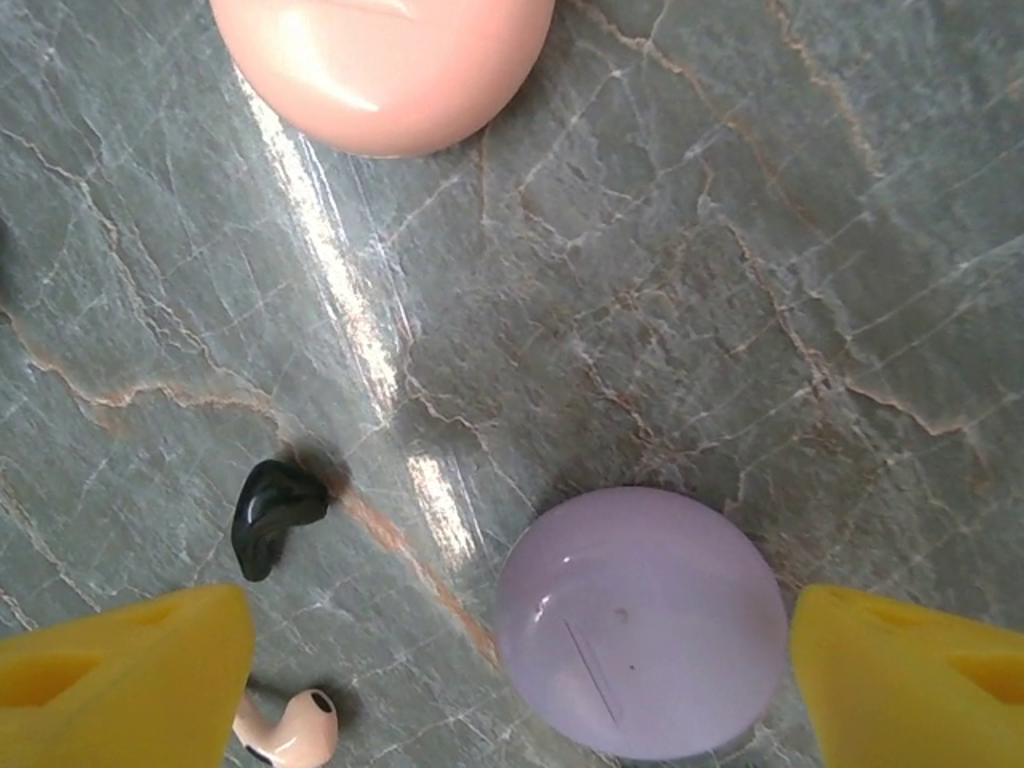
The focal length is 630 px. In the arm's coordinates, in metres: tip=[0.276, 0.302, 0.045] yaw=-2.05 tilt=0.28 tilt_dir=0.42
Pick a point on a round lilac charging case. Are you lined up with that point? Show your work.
Round lilac charging case: pixel (640, 621)
Going straight down, the gripper lands at: (534, 577)
Offset right in the picture ≈ 0.017 m
Offset up in the picture ≈ -0.005 m
Picture right, in the arm's axes = (cos(yaw), sin(yaw)) = (cos(-2.05), sin(-2.05)) = (-0.461, -0.887)
Picture up, in the arm's axes = (-sin(yaw), cos(yaw)) = (0.887, -0.461)
Move = offset right * picture right + offset up * picture up = 0.017 * (-0.461, -0.887) + (-0.005) * (0.887, -0.461) = (-0.012, -0.013) m
Goal = tip + move = (0.276, 0.302) + (-0.012, -0.013) = (0.264, 0.289) m
Distance to move = sqrt((-0.012)^2 + (-0.013)^2) = 0.018 m
Lined up (within 0.02 m)? 0.018 < 0.02, so yes
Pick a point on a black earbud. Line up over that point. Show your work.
Black earbud: pixel (272, 512)
Going straight down, the gripper lands at: (534, 577)
Offset right in the picture ≈ -0.053 m
Offset up in the picture ≈ 0.002 m
Picture right, in the arm's axes = (cos(yaw), sin(yaw)) = (cos(-2.05), sin(-2.05)) = (-0.461, -0.887)
Picture up, in the arm's axes = (-sin(yaw), cos(yaw)) = (0.887, -0.461)
Move = offset right * picture right + offset up * picture up = -0.053 * (-0.461, -0.887) + 0.002 * (0.887, -0.461) = (0.026, 0.046) m
Goal = tip + move = (0.276, 0.302) + (0.026, 0.046) = (0.302, 0.348) m
Distance to move = sqrt(0.026^2 + 0.046^2) = 0.053 m
Lined up to begin with (within 0.02 m)? 0.053 >= 0.02, so no
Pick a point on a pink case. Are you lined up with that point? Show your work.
Pink case: pixel (384, 64)
Going straight down, the gripper lands at: (534, 577)
Offset right in the picture ≈ -0.020 m
Offset up in the picture ≈ 0.078 m
Picture right, in the arm's axes = (cos(yaw), sin(yaw)) = (cos(-2.05), sin(-2.05)) = (-0.461, -0.887)
Picture up, in the arm's axes = (-sin(yaw), cos(yaw)) = (0.887, -0.461)
Move = offset right * picture right + offset up * picture up = -0.020 * (-0.461, -0.887) + 0.078 * (0.887, -0.461) = (0.078, -0.018) m
Goal = tip + move = (0.276, 0.302) + (0.078, -0.018) = (0.354, 0.284) m
Distance to move = sqrt(0.078^2 + (-0.018)^2) = 0.080 m
Lined up (within 0.02 m)? 0.080 >= 0.02, so no
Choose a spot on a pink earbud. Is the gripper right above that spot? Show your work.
Pink earbud: pixel (288, 728)
Going straight down, the gripper lands at: (534, 577)
Offset right in the picture ≈ -0.057 m
Offset up in the picture ≈ -0.053 m
Picture right, in the arm's axes = (cos(yaw), sin(yaw)) = (cos(-2.05), sin(-2.05)) = (-0.461, -0.887)
Picture up, in the arm's axes = (-sin(yaw), cos(yaw)) = (0.887, -0.461)
Move = offset right * picture right + offset up * picture up = -0.057 * (-0.461, -0.887) + (-0.053) * (0.887, -0.461) = (-0.021, 0.075) m
Goal = tip + move = (0.276, 0.302) + (-0.021, 0.075) = (0.255, 0.377) m
Distance to move = sqrt((-0.021)^2 + 0.075^2) = 0.078 m
Lined up (within 0.02 m)? 0.078 >= 0.02, so no
